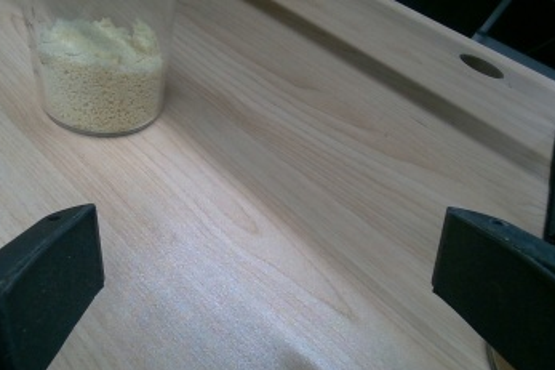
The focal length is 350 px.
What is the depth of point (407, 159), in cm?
21.2
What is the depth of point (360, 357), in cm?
12.0
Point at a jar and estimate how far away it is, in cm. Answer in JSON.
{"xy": [98, 39], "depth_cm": 13.0}
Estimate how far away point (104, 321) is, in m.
0.108
